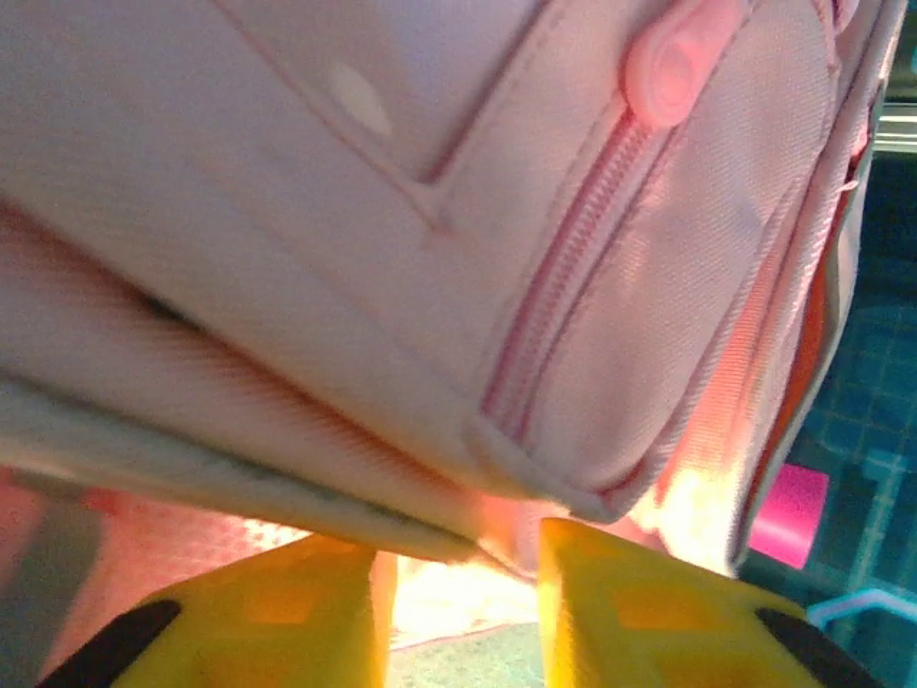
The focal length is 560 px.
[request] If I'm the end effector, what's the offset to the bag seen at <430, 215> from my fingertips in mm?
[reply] Move 5 mm to the left, 55 mm up and 2 mm forward.
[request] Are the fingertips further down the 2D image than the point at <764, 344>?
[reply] Yes.
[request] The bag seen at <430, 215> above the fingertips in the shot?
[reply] Yes.
